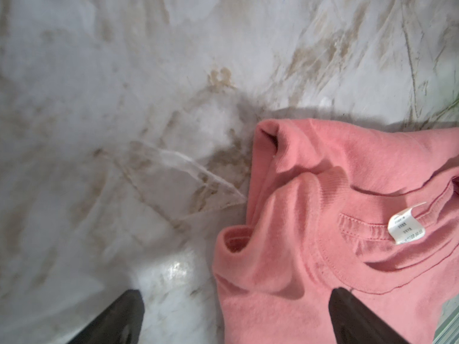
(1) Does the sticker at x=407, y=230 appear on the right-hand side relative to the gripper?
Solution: yes
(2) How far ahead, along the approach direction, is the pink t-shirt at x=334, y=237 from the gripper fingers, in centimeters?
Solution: 3.5 cm
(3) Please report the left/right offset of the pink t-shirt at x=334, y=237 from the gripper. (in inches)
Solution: right 2.3 in
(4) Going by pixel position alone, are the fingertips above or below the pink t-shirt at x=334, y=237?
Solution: below
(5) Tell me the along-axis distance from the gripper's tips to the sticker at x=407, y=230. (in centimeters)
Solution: 6.2 cm
